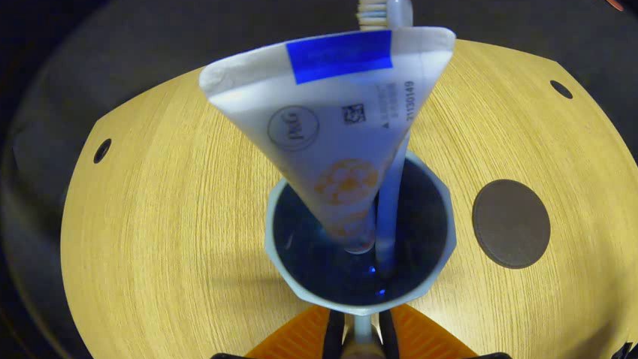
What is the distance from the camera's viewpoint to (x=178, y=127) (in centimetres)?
26.6

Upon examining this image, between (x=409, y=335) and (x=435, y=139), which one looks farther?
(x=435, y=139)

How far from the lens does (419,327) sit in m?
0.085

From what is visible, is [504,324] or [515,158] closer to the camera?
[504,324]

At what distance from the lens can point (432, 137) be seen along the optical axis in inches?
8.07

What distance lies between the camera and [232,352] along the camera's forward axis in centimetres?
14.7

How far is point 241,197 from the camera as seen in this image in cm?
20.9

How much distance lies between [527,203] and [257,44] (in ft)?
1.323

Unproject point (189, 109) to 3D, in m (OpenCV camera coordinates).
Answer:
(-0.176, -0.109, 0.277)

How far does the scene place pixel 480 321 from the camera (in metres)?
0.129

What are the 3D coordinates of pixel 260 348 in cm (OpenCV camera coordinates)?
(-3.0, 7.9, 7.7)

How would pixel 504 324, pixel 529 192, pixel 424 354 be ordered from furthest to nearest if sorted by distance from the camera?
pixel 529 192 → pixel 504 324 → pixel 424 354

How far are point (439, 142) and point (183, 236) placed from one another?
263mm

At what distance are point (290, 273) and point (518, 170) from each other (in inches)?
9.20

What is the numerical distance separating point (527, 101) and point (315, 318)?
1.203ft

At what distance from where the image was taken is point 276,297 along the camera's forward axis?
0.166m

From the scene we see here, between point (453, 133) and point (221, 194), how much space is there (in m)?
0.230

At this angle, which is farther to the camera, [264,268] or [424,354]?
[264,268]

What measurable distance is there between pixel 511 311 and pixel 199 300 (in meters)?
0.280

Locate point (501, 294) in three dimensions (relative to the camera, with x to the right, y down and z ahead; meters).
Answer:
(0.152, 0.110, 0.137)

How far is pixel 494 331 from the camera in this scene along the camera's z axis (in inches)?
4.75

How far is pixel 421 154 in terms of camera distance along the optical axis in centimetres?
19.9

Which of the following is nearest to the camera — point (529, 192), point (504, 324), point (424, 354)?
point (424, 354)
